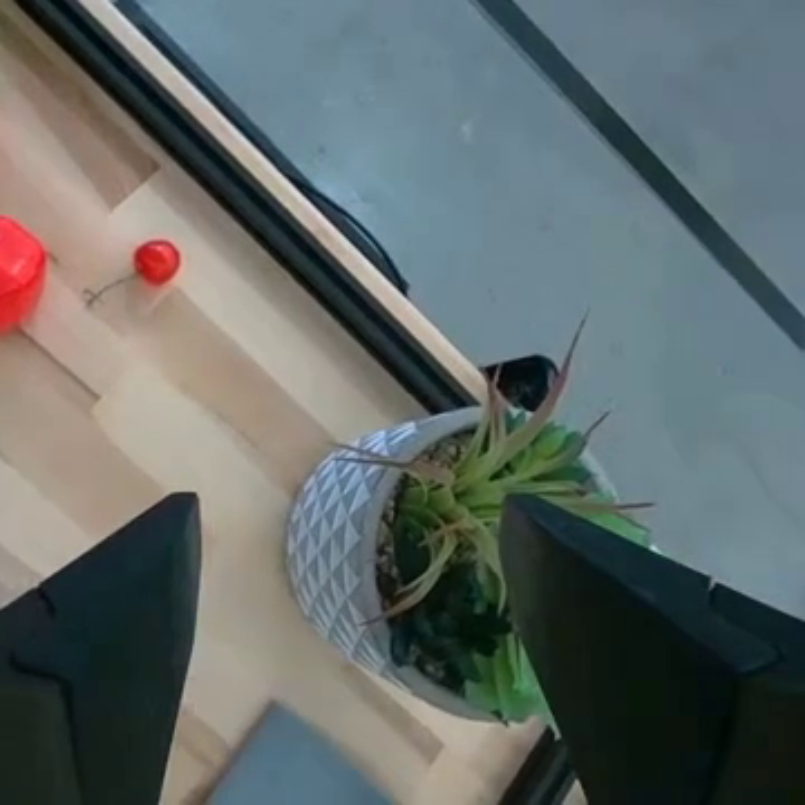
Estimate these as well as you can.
If this photo were rotated 90 degrees counterclockwise, would the small red cherry at (157,256) be below or above the potted plant at (390,544)?
A. above
B. below
Answer: B
Does the small red cherry at (157,256) appear somewhere other than right of the photo's centre?
A. no
B. yes
Answer: B
Suppose you tipped the photo onto its side so its top edge faced right. Which of the small red cherry at (157,256) or the potted plant at (390,544) would sit nearer the right edge?
A. the small red cherry
B. the potted plant
Answer: A
